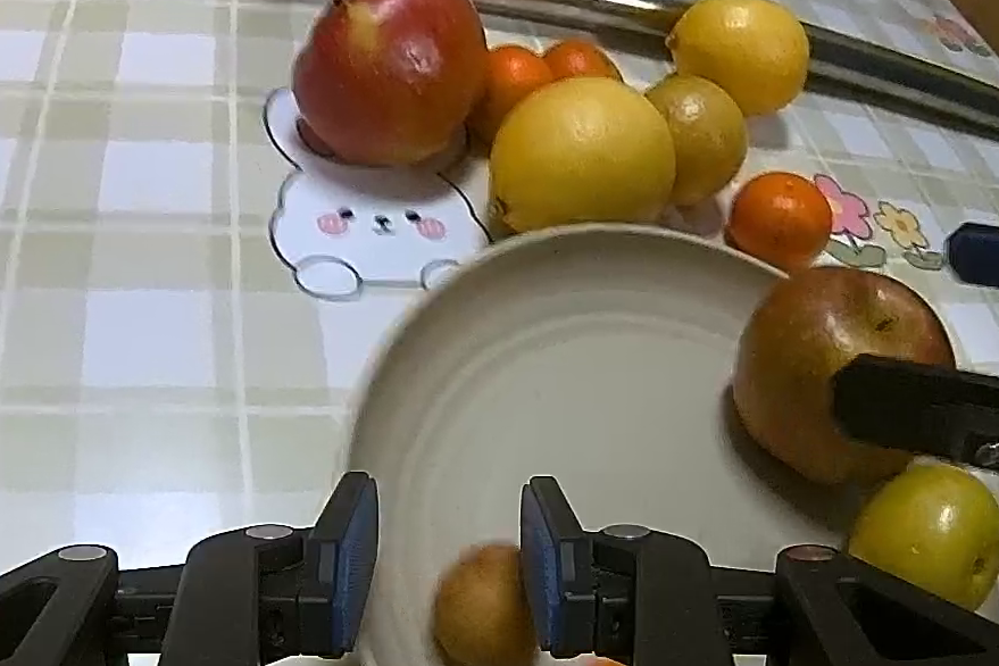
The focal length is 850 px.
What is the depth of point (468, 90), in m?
0.263
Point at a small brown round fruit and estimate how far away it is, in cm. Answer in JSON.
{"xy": [481, 610], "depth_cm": 16.5}
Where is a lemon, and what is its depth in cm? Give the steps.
Location: (582, 153)
Endpoints: (490, 159), (672, 145)
Size in pixels = sqrt((672 - 490)**2 + (159 - 145)**2) = 183 px
Actual size ~ 5.8 cm
Distance from the camera = focal length * actual size / size in pixels = 850 * 5.8 / 183 = 26.9 cm
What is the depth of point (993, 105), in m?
0.433
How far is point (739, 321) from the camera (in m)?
0.260
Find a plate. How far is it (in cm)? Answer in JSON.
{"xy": [575, 354], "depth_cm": 24.2}
